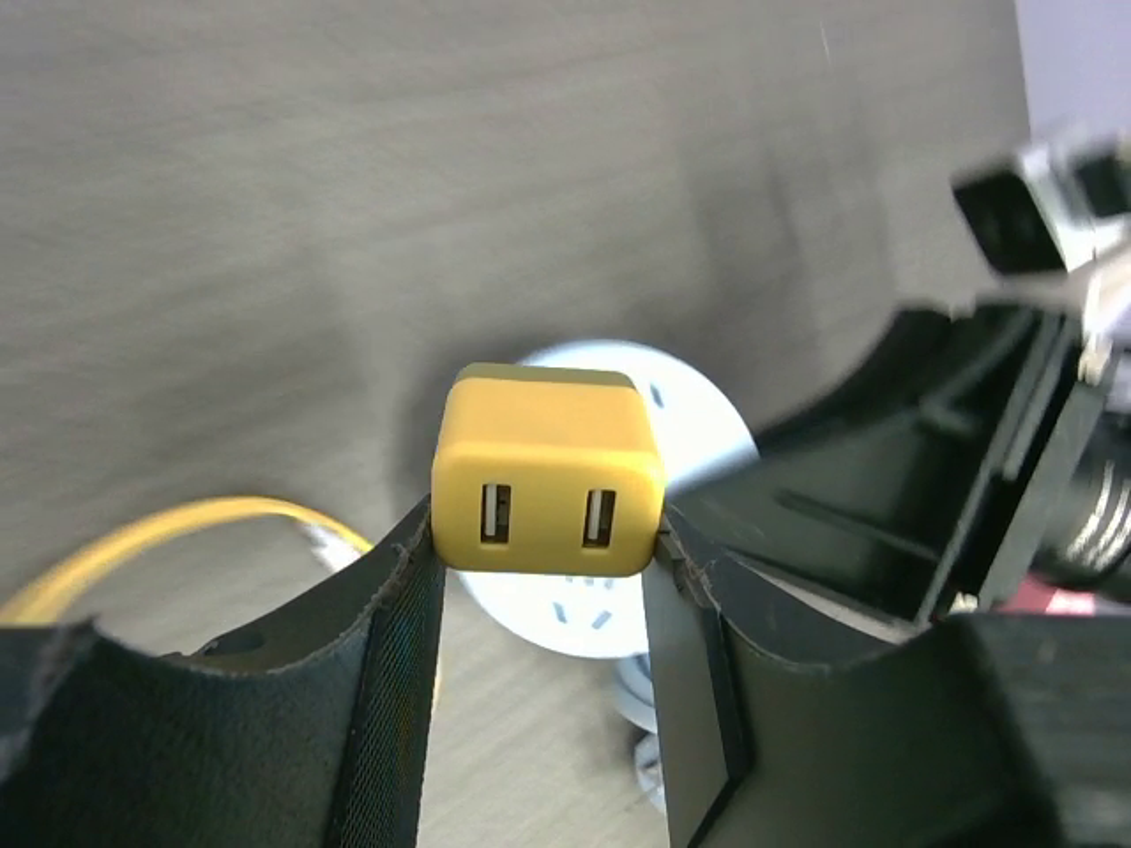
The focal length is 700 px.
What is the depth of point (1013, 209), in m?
0.221
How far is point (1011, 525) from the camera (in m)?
0.197
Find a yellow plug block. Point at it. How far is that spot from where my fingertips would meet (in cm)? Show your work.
Where the fingertips would meet: pixel (551, 513), depth ≈ 14.9 cm
Yellow plug block: pixel (548, 469), depth ≈ 12.0 cm
Ahead = object depth − fingertip depth = 12.0 − 14.9 = -2.9 cm
Right of the fingertips ≈ 0.0 cm
Down from the fingertips ≈ -1.1 cm
Straight-line distance = √(ahead² + right² + down²) = √((-2.9)² + 0.0² + (-1.1)²) = 3.1 cm
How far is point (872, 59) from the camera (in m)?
0.343
